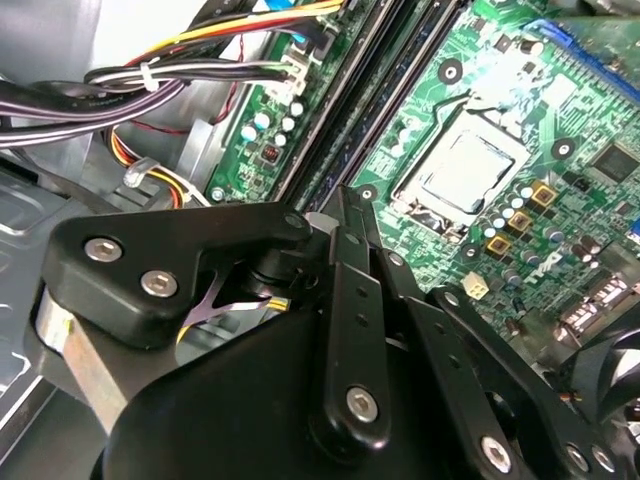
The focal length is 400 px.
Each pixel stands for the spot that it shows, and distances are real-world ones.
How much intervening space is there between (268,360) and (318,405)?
0.55 inches

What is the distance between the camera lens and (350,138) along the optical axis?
0.203 meters

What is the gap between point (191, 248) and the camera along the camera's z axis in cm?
8.7

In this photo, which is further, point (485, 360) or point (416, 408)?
point (485, 360)

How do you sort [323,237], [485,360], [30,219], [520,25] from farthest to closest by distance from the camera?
1. [30,219]
2. [520,25]
3. [323,237]
4. [485,360]

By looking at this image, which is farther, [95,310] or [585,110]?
[585,110]

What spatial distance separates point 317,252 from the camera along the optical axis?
12.0 centimetres

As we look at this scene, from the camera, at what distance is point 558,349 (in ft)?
0.776

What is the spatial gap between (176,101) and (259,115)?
0.056 metres

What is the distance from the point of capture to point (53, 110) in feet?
0.442

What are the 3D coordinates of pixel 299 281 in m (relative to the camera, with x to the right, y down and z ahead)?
(-0.006, 0.013, 0.114)

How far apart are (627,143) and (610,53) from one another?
68mm

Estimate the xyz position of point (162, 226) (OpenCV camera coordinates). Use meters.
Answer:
(-0.035, -0.002, 0.088)

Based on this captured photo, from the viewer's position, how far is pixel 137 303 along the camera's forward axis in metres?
0.068

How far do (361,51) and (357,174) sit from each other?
0.209 ft

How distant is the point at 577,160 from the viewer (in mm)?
210

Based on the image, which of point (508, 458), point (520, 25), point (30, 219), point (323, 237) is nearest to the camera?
point (508, 458)

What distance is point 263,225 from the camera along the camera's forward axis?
10.9 cm

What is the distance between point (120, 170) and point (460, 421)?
0.671 ft

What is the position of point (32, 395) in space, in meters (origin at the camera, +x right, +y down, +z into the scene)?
(-0.116, 0.064, 0.158)

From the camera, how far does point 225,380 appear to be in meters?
0.066

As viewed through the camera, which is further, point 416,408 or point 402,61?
point 402,61

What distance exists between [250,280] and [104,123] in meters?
0.095
